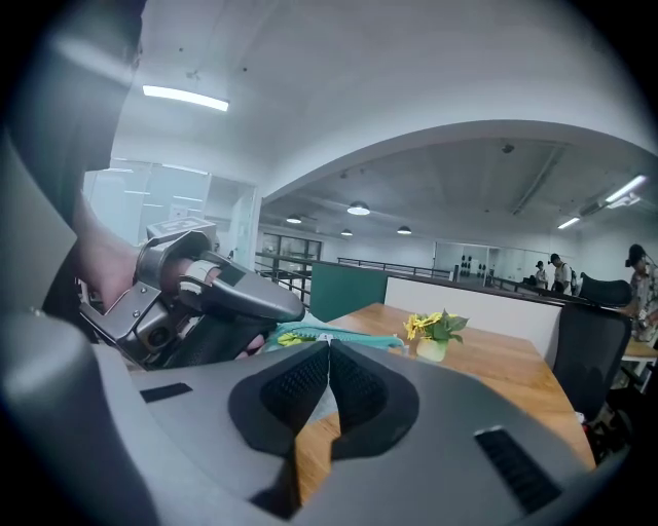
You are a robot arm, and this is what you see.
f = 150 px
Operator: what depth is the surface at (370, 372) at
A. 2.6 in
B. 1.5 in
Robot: A
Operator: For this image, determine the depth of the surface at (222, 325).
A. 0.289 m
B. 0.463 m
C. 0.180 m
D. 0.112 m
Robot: D
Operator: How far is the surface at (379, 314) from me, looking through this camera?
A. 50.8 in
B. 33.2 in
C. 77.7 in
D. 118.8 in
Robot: B
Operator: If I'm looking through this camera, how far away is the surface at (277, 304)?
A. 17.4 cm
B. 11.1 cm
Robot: B
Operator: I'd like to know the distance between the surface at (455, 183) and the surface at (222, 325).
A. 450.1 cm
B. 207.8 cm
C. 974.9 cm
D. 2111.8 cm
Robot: A
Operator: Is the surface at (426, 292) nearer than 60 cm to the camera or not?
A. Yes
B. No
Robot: B
